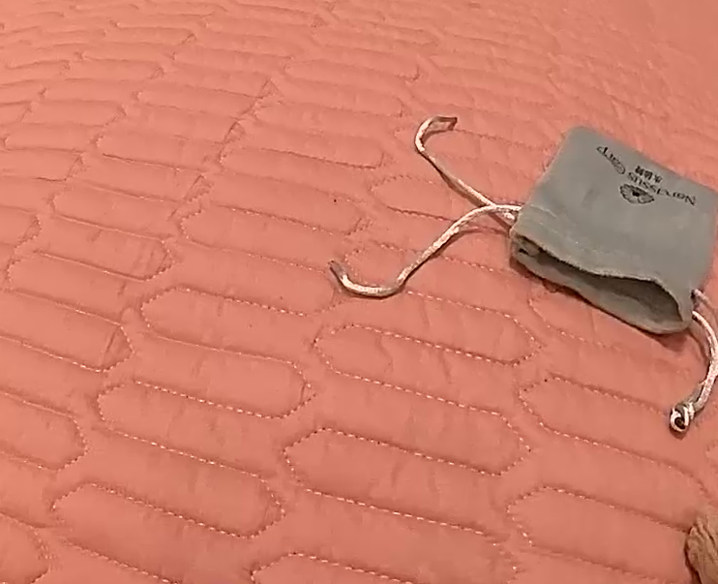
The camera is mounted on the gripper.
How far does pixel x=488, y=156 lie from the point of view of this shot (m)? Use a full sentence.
In camera coordinates, pixel x=488, y=156 has a depth of 0.244 m.

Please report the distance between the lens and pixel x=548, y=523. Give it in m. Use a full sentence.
Pixel x=548, y=523 is at a depth of 0.149 m.

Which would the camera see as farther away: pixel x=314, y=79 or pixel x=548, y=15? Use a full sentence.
Measured from the camera, the farther of pixel x=314, y=79 and pixel x=548, y=15 is pixel x=548, y=15.

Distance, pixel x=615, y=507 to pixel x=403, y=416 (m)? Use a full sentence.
A straight line from pixel x=615, y=507 to pixel x=403, y=416 would be 0.068 m long.

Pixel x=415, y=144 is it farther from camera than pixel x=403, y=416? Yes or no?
yes

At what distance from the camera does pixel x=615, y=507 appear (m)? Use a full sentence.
Pixel x=615, y=507 is at a depth of 0.153 m.

